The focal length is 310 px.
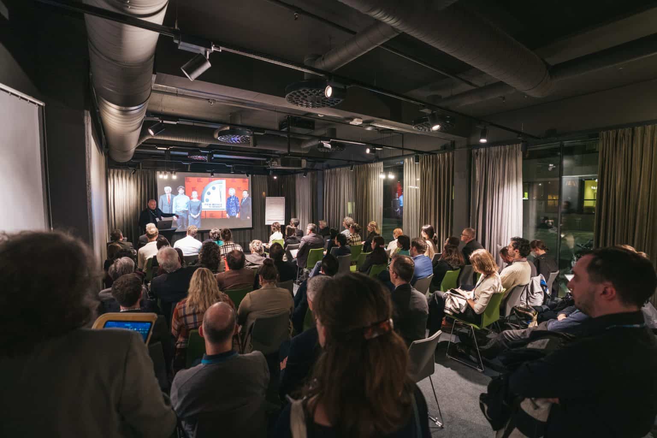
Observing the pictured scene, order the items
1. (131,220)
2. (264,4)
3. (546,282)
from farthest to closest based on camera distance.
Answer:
(131,220)
(546,282)
(264,4)

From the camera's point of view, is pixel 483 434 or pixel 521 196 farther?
pixel 521 196

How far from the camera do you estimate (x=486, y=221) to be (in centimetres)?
631

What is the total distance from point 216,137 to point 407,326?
16.7 ft

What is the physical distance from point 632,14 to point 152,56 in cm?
419

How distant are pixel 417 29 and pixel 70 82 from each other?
110 inches

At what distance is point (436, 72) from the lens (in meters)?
4.32

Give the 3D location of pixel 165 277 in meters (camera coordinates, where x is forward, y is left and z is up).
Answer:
(3.07, 1.62, -0.59)

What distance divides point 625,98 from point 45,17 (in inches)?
273

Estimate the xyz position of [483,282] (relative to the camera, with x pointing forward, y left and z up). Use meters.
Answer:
(3.31, -1.67, -0.68)

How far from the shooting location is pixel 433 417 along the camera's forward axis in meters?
2.48

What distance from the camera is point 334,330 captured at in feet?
2.70

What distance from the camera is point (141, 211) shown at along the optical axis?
9.98 meters

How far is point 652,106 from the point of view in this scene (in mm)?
4309

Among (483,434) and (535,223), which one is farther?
(535,223)

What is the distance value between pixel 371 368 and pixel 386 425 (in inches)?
5.9

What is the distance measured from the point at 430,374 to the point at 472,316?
128 centimetres

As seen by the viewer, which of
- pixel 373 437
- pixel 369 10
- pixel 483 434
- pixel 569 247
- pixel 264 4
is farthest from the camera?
pixel 569 247

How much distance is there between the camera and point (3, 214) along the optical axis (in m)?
1.84

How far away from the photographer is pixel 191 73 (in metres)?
2.58

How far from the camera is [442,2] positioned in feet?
6.81

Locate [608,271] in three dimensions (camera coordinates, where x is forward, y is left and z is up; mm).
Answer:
(1254, -1141, -215)

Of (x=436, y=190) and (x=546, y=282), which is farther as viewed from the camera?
(x=436, y=190)
